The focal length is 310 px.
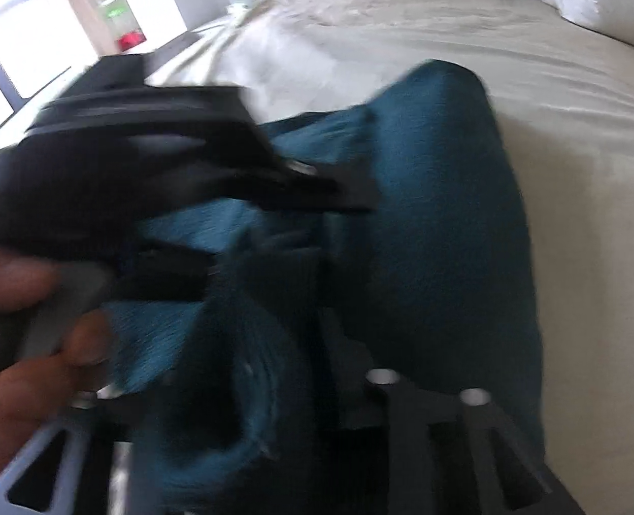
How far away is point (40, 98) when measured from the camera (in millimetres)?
1848

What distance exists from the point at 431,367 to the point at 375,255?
6.7 centimetres

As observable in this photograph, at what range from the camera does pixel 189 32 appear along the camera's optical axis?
213.4 centimetres

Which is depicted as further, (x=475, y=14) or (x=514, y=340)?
(x=475, y=14)

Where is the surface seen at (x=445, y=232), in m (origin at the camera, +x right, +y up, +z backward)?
(0.072, 0.013, -0.166)

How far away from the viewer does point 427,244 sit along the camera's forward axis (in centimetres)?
16.5

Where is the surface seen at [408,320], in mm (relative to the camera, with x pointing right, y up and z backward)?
(45, -31, -147)

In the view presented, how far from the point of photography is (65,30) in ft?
5.65

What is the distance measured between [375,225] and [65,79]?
3.66m

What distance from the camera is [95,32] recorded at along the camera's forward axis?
1.97 meters

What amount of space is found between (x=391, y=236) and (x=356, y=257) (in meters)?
0.02

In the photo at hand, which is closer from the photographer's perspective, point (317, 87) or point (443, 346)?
point (443, 346)

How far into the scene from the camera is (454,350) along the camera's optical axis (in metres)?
0.14

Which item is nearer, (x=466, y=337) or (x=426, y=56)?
(x=466, y=337)

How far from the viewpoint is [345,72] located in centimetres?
44.4

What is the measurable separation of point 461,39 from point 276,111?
0.46 meters

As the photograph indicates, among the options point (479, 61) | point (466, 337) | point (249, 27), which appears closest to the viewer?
point (466, 337)

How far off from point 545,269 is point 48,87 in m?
3.72

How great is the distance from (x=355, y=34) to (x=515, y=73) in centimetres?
37.4

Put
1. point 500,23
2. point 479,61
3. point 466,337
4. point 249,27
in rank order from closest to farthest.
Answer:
point 466,337
point 479,61
point 500,23
point 249,27

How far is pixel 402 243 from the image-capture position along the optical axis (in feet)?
0.55

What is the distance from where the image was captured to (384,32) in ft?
1.88

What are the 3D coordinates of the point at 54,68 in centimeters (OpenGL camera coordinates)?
(-261.8, 193.2, -190.8)
